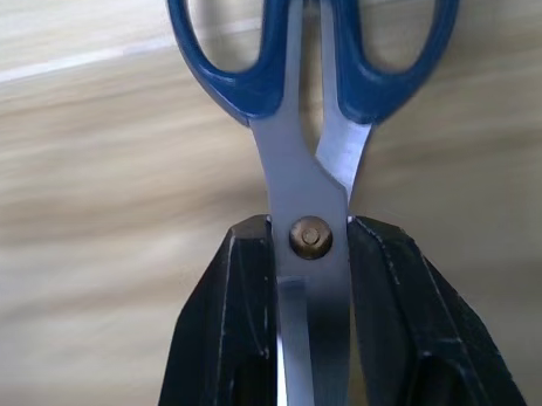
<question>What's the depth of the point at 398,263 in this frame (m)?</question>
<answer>0.078 m</answer>
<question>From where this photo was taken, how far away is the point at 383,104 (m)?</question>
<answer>0.107 m</answer>
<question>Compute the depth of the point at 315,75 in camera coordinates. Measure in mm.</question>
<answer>115 mm</answer>
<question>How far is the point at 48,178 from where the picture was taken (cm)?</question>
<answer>13.2 cm</answer>
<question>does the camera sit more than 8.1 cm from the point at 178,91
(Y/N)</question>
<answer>Y</answer>
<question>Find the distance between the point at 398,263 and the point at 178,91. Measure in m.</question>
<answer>0.082 m</answer>
